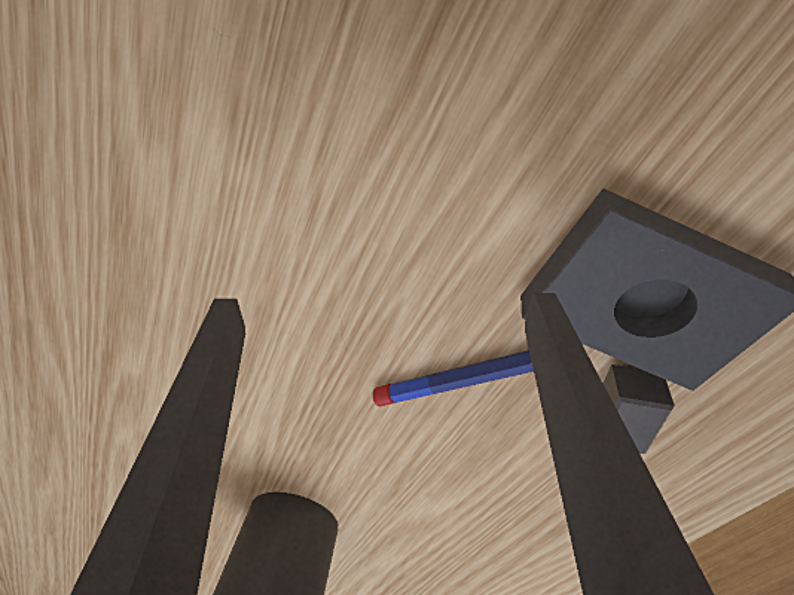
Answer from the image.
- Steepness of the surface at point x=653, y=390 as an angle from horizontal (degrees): 90
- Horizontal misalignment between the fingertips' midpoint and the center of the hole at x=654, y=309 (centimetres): 8.5
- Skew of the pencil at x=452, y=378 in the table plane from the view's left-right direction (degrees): 29
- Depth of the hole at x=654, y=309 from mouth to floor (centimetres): 1.0
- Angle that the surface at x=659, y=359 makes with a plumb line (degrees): 90
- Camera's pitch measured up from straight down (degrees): 41
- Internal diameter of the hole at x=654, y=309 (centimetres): 2.5
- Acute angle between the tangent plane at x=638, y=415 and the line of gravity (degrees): 90
